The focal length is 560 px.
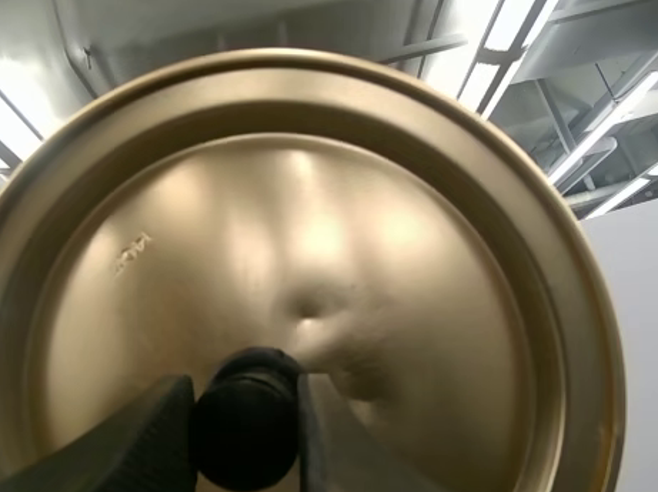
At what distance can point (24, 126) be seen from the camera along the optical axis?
6.376 feet

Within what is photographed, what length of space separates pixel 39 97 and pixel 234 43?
2.616ft

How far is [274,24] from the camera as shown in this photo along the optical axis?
6.969 ft

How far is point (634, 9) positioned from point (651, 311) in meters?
2.67

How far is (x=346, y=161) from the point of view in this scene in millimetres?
171

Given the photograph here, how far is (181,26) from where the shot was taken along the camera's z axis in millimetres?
2035

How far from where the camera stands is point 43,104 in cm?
216.6

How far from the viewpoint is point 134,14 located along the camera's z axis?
77.32 inches

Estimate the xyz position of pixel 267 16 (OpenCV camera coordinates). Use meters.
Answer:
(-0.230, -0.861, 2.086)

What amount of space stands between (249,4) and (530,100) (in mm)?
2757

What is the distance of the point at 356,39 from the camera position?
229.2cm

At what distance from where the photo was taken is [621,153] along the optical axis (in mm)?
5006

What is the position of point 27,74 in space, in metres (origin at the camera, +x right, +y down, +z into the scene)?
(-1.132, -0.645, 2.043)

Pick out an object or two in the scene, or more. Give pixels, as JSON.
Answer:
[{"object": "round gold lid", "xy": [269, 217]}]

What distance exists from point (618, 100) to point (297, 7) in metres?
2.60

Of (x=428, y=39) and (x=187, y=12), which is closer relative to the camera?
(x=187, y=12)
